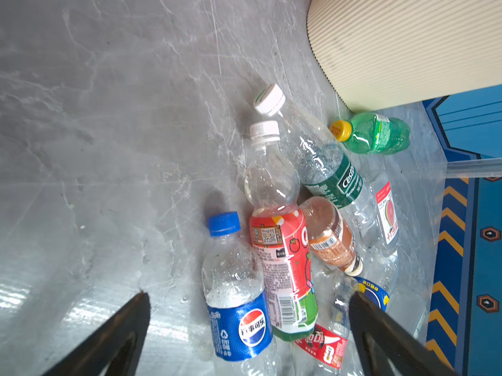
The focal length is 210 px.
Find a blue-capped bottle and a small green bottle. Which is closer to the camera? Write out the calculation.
Blue-capped bottle: at (231, 270), depth: about 18.4 cm
Small green bottle: at (371, 133), depth: about 33.0 cm
Compare the depths: 18.4 < 33.0
Answer: blue-capped bottle
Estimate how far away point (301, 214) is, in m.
0.220
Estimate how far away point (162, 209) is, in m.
0.193
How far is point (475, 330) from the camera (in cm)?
59.4
